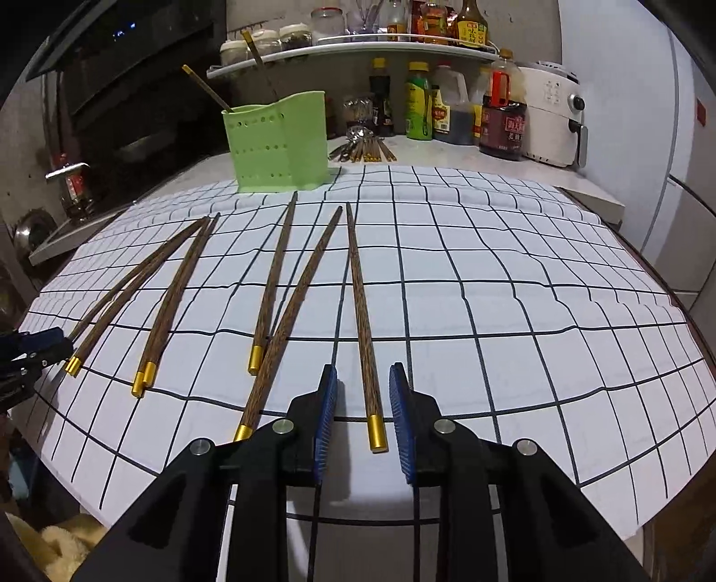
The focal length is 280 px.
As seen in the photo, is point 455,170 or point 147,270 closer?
point 147,270

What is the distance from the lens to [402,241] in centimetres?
22.7

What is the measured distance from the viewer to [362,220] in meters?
0.26

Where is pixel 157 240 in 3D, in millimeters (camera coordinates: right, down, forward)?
(-263, -85, 276)

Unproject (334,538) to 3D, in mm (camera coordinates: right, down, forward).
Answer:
(-10, 89, 77)

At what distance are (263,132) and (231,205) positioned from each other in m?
0.10

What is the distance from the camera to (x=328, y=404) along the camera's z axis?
3.80 inches

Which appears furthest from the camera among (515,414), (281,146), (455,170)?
(455,170)

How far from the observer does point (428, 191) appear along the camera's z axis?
29.9 centimetres

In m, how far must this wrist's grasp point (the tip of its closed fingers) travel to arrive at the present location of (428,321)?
0.06

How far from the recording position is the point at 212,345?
0.491 ft

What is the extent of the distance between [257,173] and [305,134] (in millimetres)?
91

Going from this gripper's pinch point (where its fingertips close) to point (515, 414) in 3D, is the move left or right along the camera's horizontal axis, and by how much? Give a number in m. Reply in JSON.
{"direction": "right", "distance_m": 0.073}

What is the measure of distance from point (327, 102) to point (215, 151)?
0.43 meters

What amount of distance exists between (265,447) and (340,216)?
0.24m

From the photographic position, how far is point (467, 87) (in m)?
0.53

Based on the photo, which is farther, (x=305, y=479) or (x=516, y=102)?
(x=516, y=102)

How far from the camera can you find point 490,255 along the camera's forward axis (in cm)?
20.6

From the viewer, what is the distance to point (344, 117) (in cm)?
65.5

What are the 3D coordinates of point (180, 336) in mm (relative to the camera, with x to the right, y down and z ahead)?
(-121, 20, 155)

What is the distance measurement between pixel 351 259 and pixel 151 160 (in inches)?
30.78

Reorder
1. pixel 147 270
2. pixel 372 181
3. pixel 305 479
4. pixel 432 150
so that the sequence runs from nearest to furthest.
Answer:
pixel 305 479 → pixel 147 270 → pixel 372 181 → pixel 432 150

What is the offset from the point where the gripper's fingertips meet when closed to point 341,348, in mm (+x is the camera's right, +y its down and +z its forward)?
(-12, -14, 18)

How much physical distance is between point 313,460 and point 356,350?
0.08 metres

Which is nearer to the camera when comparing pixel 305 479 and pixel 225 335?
pixel 305 479

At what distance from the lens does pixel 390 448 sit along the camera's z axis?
0.349ft

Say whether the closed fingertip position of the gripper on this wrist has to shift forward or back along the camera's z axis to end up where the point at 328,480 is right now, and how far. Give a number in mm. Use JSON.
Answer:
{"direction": "back", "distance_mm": 33}
